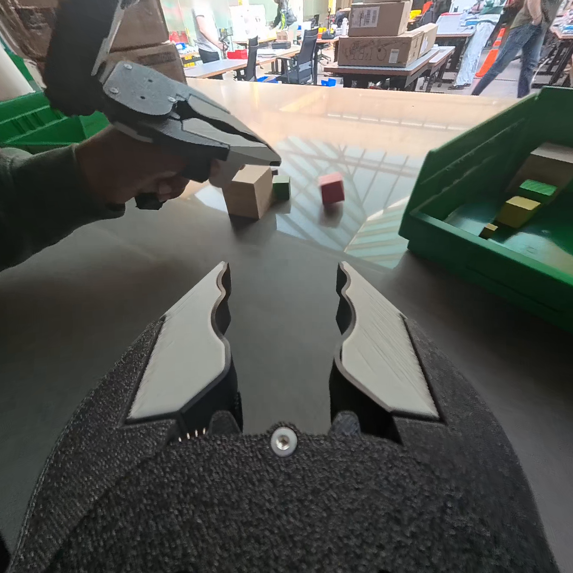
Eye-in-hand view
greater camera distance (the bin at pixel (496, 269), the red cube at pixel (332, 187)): the red cube
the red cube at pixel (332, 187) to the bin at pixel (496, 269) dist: 207 mm
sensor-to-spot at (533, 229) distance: 281 mm
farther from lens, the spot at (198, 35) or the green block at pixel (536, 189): the spot at (198, 35)
